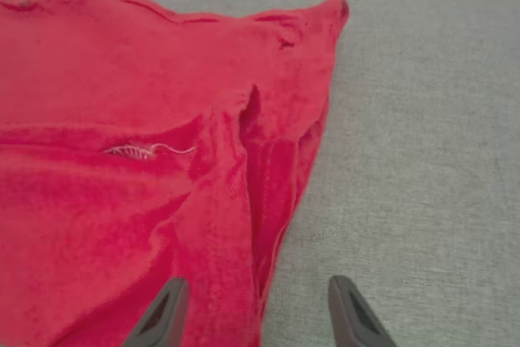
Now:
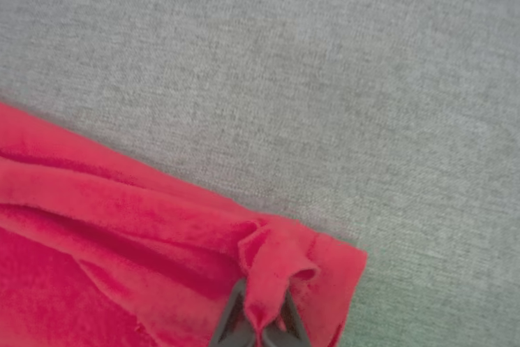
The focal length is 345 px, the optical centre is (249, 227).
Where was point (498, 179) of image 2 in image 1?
[472, 207]
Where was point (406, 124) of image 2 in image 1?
[388, 175]
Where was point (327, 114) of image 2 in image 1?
[325, 173]
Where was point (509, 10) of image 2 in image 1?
[445, 93]
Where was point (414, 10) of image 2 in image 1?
[375, 100]
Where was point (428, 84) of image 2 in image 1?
[398, 146]
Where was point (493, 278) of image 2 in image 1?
[495, 286]
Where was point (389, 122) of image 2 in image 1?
[374, 174]
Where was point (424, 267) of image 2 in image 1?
[433, 283]
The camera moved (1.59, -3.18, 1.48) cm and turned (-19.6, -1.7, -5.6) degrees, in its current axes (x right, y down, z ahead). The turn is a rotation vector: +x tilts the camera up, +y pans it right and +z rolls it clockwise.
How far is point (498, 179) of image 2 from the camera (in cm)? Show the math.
Match in image 1: (472, 207)
Lens distortion: small
With the camera's turn undone = (472, 207) rotated by (19.6, 1.7, 5.6) degrees = (511, 105)
Disparity in y = 105 - 179 = -74 px
Pixels from centre = 105 - 227 = -122 px
Depth = (focal length * move down - pixels from centre * move ahead) / disparity = (345 * (-3.18) - (-122) * 1.48) / (-74) = (-1097.1 - (-180.56)) / (-74) = -916.54 / (-74) = 12.4 cm
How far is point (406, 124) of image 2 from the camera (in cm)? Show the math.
Match in image 1: (388, 175)
Lens distortion: small
With the camera's turn undone = (388, 175) rotated by (19.6, 1.7, 5.6) degrees = (428, 58)
Disparity in y = 58 - 124 = -66 px
Pixels from centre = 58 - 227 = -169 px
Depth = (focal length * move down - pixels from centre * move ahead) / disparity = (345 * (-3.18) - (-169) * 1.48) / (-66) = (-1097.1 - (-250.12)) / (-66) = -846.98 / (-66) = 12.8 cm
